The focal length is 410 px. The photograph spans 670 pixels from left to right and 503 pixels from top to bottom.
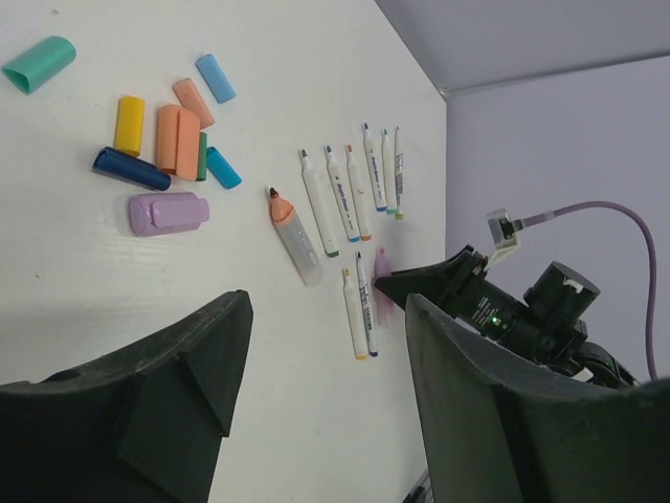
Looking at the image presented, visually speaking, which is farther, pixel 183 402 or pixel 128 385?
pixel 183 402

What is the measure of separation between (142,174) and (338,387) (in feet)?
0.997

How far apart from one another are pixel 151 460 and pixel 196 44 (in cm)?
26.8

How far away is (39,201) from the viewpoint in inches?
7.35

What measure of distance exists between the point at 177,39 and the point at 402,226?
1.359 ft

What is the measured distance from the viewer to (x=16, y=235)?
0.586 feet

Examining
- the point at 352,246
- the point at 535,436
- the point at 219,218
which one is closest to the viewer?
the point at 535,436

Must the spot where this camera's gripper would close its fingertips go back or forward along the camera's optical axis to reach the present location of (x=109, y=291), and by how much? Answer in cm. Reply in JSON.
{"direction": "forward", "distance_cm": 6.7}

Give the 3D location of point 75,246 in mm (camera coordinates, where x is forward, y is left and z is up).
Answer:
(201, 131, 4)

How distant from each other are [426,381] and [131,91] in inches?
8.69

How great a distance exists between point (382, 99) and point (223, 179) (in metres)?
0.332

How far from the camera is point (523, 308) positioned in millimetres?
450

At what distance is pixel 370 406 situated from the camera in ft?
1.674

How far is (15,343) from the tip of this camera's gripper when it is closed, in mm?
144

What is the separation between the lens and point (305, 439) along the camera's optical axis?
381mm

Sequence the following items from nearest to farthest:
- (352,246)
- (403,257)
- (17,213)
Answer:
(17,213) < (352,246) < (403,257)

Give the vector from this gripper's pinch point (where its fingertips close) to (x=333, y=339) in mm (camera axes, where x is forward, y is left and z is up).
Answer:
(279, 2, -71)

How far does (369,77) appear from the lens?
505 mm

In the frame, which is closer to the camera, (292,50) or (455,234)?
(292,50)

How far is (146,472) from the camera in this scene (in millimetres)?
74

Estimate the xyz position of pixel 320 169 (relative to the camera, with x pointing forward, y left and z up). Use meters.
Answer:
(0.405, 0.018, 0.085)

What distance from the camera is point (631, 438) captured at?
3.8 centimetres

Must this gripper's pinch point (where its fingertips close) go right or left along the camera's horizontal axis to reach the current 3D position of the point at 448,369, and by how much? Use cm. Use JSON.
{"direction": "right", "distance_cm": 2.9}

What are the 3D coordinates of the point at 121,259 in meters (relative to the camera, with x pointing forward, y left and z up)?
(0.223, 0.119, -0.002)

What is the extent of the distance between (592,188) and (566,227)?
0.083 m

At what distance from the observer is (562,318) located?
428 mm

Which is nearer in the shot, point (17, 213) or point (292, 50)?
point (17, 213)
